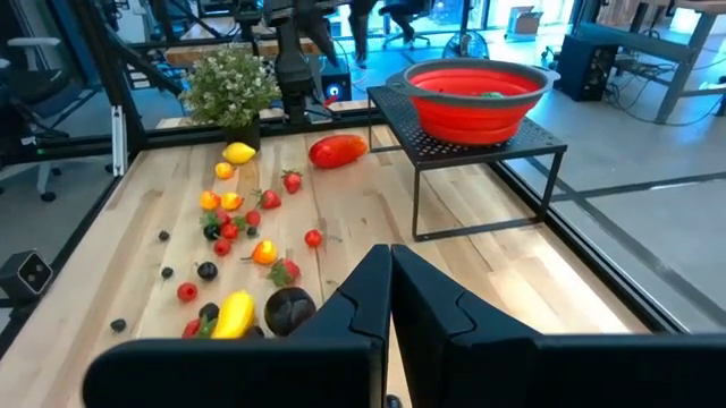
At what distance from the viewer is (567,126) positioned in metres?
2.813

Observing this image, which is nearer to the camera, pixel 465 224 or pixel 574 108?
pixel 465 224

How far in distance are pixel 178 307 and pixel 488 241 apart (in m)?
0.430

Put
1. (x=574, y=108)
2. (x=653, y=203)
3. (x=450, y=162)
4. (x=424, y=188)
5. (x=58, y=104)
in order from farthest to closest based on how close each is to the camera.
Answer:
(x=574, y=108) → (x=58, y=104) → (x=653, y=203) → (x=424, y=188) → (x=450, y=162)

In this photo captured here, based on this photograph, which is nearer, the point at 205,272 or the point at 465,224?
the point at 205,272

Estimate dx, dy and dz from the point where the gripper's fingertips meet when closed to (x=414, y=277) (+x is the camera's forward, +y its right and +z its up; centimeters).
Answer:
(-2.7, 0.2, 0.2)

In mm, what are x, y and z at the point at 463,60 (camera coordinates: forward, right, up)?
(584, 164, 227)

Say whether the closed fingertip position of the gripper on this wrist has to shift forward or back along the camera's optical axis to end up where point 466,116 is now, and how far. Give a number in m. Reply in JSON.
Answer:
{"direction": "forward", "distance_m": 0.339}

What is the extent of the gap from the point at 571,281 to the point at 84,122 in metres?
3.541

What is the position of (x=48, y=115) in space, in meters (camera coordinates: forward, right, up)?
(2.391, -2.041, 0.581)

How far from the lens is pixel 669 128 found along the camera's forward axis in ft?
8.924

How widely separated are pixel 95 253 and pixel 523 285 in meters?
0.609

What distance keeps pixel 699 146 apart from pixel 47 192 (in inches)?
160.96

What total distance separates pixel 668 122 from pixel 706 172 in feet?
2.572

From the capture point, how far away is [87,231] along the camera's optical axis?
590 millimetres

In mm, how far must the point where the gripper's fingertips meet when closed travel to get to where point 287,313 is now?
314

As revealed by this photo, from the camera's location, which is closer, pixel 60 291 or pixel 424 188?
pixel 60 291

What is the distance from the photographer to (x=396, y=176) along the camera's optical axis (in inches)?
27.76

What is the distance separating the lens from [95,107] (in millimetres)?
3213

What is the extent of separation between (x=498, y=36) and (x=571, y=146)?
2577 millimetres

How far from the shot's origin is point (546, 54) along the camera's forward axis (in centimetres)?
366.4

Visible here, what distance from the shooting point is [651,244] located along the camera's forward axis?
68.03 inches

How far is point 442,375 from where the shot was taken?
61 millimetres

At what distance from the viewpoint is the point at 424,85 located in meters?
0.564

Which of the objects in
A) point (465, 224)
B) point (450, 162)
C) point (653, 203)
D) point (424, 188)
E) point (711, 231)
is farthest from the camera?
point (653, 203)

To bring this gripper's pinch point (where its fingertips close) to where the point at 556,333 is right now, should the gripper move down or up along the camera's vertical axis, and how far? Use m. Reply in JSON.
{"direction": "down", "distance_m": 0.128}

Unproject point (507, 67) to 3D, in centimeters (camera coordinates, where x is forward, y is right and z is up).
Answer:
(55.8, 22.5, 20.7)
